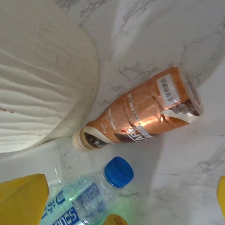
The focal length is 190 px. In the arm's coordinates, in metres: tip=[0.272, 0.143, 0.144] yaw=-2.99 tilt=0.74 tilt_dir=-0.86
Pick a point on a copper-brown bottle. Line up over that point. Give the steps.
Copper-brown bottle: pixel (146, 114)
Where the gripper would land: (183, 164)
Offset right in the image ≈ -0.022 m
Offset up in the image ≈ 0.049 m
Image right, in the arm's axes = (cos(yaw), sin(yaw)) = (cos(-2.99), sin(-2.99)) = (-0.989, -0.151)
Image up, in the arm's axes = (-sin(yaw), cos(yaw)) = (0.151, -0.989)
Move = offset right · image right + offset up · image up = -0.022 · (-0.989, -0.151) + 0.049 · (0.151, -0.989) = (0.029, -0.045) m
Target = tip + move = (0.272, 0.143) + (0.029, -0.045) = (0.301, 0.098) m
Distance to move = √(0.029² + (-0.045)²) = 0.054 m
Already lined up (within 0.02 m)? 0.054 ≥ 0.02, so no
